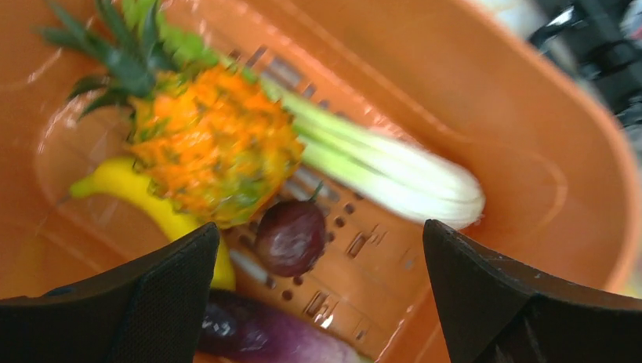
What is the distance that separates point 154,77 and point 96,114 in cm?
10.6

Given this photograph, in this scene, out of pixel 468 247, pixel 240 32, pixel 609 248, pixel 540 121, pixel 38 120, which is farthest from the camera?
pixel 240 32

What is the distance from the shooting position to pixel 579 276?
0.196 m

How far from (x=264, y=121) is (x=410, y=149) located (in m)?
0.132

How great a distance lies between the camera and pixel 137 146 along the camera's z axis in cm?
20.5

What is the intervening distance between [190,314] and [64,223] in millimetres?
218

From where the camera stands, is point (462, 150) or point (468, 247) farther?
point (462, 150)

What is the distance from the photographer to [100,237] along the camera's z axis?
0.895ft

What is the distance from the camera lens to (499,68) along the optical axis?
214mm

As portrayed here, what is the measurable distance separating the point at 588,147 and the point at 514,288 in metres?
0.179

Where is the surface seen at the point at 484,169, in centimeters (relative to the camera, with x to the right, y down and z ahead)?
(14.0, -1.0, 28.8)

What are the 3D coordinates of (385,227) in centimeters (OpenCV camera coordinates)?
(6.0, 4.3, 31.3)

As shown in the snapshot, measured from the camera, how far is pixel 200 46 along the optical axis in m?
0.280

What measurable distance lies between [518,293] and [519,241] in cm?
21.4

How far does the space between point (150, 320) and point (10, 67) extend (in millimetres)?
223

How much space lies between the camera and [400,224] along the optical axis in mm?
316

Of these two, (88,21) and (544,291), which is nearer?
(544,291)

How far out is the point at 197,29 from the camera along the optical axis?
30.5 centimetres

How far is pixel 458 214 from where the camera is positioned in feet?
0.907

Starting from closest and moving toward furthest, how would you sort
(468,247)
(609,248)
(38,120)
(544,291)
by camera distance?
(544,291) < (468,247) < (609,248) < (38,120)

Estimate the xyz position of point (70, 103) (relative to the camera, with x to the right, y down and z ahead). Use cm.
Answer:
(-20.5, -6.4, 27.6)

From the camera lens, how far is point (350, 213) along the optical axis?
0.311 m

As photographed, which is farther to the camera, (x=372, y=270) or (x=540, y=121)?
(x=372, y=270)
